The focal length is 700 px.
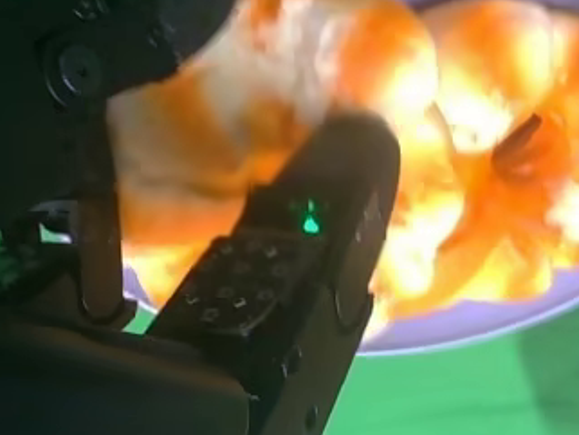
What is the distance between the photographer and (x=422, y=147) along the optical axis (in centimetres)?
16.2

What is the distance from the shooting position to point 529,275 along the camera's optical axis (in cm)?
20.7

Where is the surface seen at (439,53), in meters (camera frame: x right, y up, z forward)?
(0.035, 0.039, 0.168)

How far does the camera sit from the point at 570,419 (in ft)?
1.282

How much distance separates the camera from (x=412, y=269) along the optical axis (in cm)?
17.1

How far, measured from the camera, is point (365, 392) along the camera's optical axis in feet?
1.213

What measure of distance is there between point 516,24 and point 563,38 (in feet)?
0.052

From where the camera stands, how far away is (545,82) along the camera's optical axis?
0.571ft

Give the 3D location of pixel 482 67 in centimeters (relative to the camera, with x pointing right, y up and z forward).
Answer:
(4.5, 3.5, 16.7)

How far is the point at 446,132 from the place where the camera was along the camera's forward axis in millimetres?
170

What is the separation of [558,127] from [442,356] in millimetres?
173

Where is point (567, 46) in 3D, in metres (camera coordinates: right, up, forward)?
(0.069, 0.042, 0.175)

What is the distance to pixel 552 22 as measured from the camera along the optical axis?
0.566 ft

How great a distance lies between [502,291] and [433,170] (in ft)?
0.209

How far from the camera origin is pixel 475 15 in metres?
0.168
